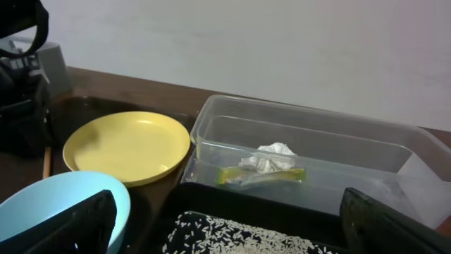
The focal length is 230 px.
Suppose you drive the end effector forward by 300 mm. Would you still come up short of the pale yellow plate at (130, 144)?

no

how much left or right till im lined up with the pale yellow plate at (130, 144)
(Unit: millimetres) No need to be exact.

155 mm left

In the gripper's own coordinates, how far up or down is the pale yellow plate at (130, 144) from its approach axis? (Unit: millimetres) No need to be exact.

114 mm down

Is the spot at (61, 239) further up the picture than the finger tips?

no

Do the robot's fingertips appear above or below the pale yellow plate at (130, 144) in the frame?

below

